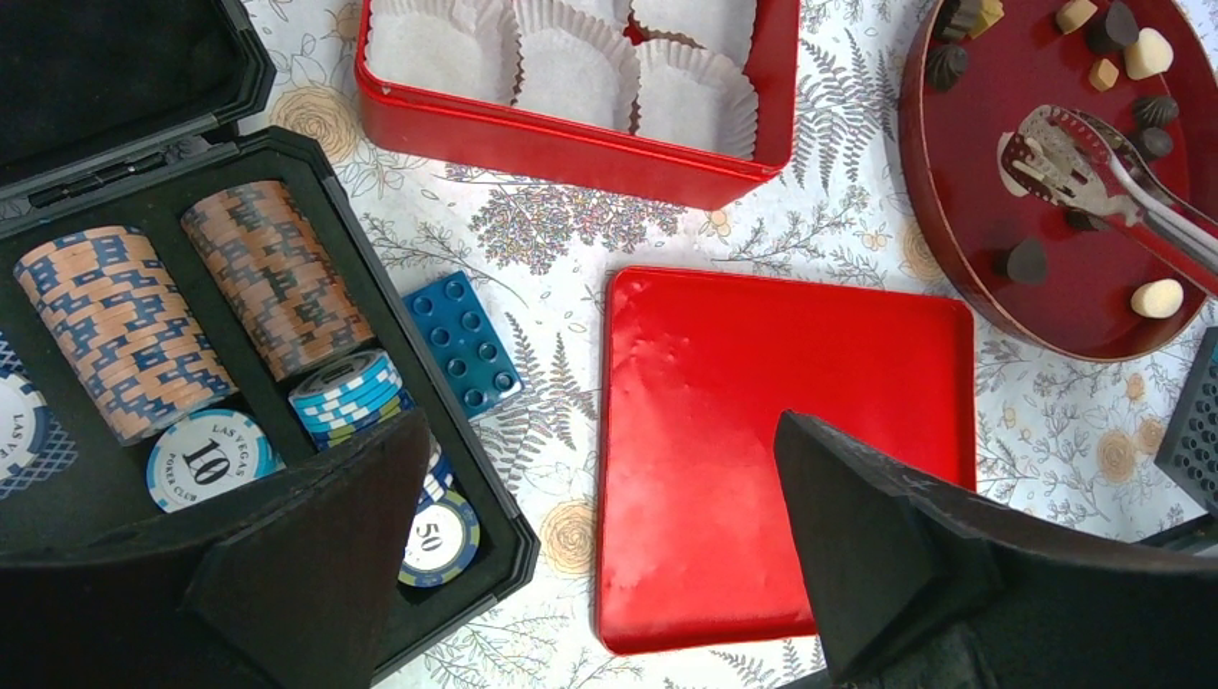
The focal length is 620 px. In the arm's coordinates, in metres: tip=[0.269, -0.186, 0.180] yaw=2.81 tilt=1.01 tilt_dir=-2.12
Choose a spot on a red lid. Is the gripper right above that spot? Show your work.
Red lid: at (704, 445)
Spot straight below the gripper: (498, 420)
Offset right in the image ≈ 0.114 m
Offset up in the image ≈ -0.014 m
Image right, in the arm's axes = (cos(yaw), sin(yaw)) = (cos(2.81), sin(2.81)) = (-0.946, 0.326)
Image up, in the arm's axes = (-sin(yaw), cos(yaw)) = (-0.326, -0.946)
Move = offset right × image right + offset up × image up = 0.114 × (-0.946, 0.326) + (-0.014) × (-0.326, -0.946) = (-0.103, 0.050) m
Target = tip + move = (0.269, -0.186) + (-0.103, 0.050) = (0.166, -0.136) m
Distance to move = √((-0.103)² + 0.050²) = 0.114 m
Lined up (within 0.02 m)? 0.114 ≥ 0.02, so no
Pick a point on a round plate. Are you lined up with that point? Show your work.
Round plate: at (954, 231)
Spot straight below the gripper: (498, 420)
Offset right in the image ≈ 0.296 m
Offset up in the image ≈ 0.124 m
Image right, in the arm's axes = (cos(yaw), sin(yaw)) = (cos(2.81), sin(2.81)) = (-0.946, 0.326)
Image up, in the arm's axes = (-sin(yaw), cos(yaw)) = (-0.326, -0.946)
Move = offset right × image right + offset up × image up = 0.296 × (-0.946, 0.326) + 0.124 × (-0.326, -0.946) = (-0.320, -0.021) m
Target = tip + move = (0.269, -0.186) + (-0.320, -0.021) = (-0.051, -0.207) m
Distance to move = √((-0.320)² + (-0.021)²) = 0.321 m
Lined up (within 0.02 m)? 0.321 ≥ 0.02, so no
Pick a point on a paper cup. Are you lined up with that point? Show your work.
Paper cup: at (697, 94)
Spot straight below the gripper: (498, 420)
Offset right in the image ≈ 0.106 m
Offset up in the image ≈ 0.184 m
Image right, in the arm's axes = (cos(yaw), sin(yaw)) = (cos(2.81), sin(2.81)) = (-0.946, 0.326)
Image up, in the arm's axes = (-sin(yaw), cos(yaw)) = (-0.326, -0.946)
Move = offset right × image right + offset up × image up = 0.106 × (-0.946, 0.326) + 0.184 × (-0.326, -0.946) = (-0.160, -0.140) m
Target = tip + move = (0.269, -0.186) + (-0.160, -0.140) = (0.109, -0.326) m
Distance to move = √((-0.160)² + (-0.140)²) = 0.213 m
Lined up (within 0.02 m)? 0.213 ≥ 0.02, so no
